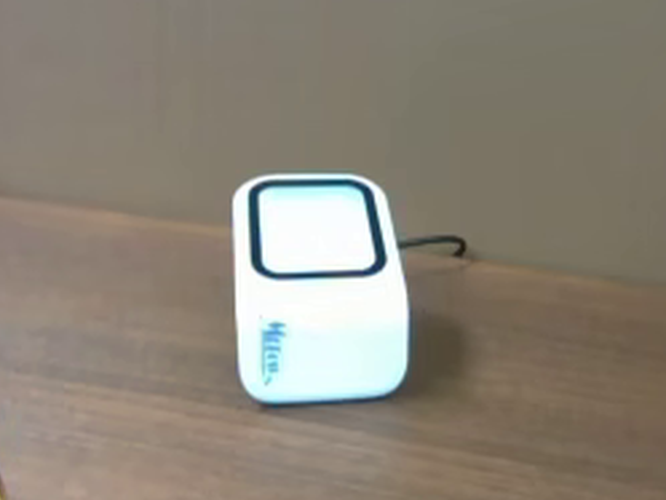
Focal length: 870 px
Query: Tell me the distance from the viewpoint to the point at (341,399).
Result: Approximately 465 mm.
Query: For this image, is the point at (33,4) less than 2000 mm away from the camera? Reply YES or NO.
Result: YES.
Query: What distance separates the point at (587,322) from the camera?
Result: Approximately 546 mm.
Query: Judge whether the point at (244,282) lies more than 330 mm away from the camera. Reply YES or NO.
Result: YES.
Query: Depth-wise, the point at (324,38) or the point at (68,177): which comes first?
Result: The point at (324,38).
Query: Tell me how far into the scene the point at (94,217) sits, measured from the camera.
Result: Approximately 706 mm.
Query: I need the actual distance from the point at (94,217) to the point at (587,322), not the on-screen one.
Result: Approximately 389 mm.
